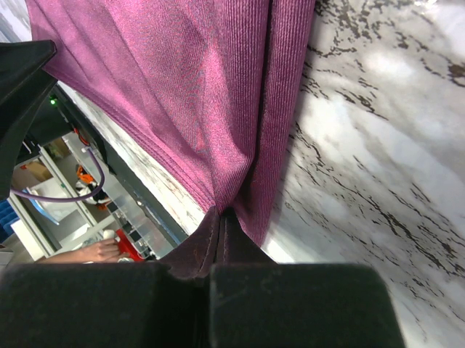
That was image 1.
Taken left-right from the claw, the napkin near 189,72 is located 12 millimetres left.
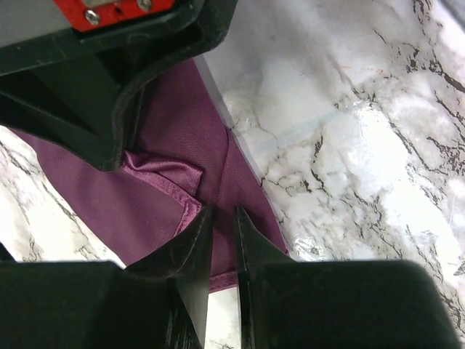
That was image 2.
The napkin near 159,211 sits 38 millimetres from the gripper's fingertips.
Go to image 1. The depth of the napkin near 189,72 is 113 millimetres.
